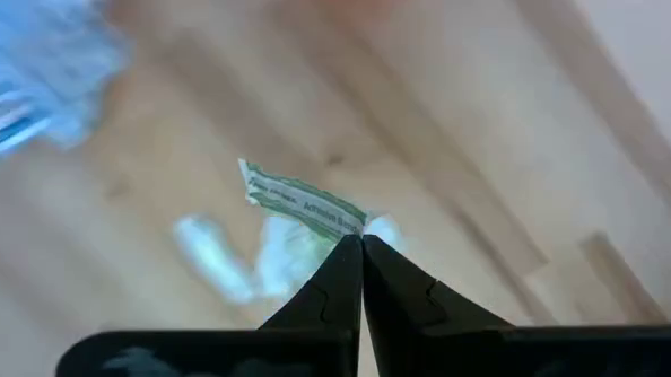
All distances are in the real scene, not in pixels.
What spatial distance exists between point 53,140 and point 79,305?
0.100m

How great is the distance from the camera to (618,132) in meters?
0.166

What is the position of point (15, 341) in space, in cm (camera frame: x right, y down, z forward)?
(-20.5, 9.8, 23.2)

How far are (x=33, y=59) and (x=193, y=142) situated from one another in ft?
0.249

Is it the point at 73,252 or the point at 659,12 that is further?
the point at 73,252

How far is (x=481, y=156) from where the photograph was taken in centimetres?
17.5

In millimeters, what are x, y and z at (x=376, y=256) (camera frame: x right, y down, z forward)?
(10, 17, 91)

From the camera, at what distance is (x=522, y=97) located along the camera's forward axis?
166 mm

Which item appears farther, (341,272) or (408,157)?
(408,157)

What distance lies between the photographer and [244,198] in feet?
0.628

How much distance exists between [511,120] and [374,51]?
70mm

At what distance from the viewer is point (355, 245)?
10.0 centimetres

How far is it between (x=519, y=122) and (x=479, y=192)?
0.037 m

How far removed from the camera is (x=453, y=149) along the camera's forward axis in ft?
0.574

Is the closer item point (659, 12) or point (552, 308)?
point (659, 12)

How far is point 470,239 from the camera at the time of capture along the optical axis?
187mm

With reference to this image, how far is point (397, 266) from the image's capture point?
3.32 inches
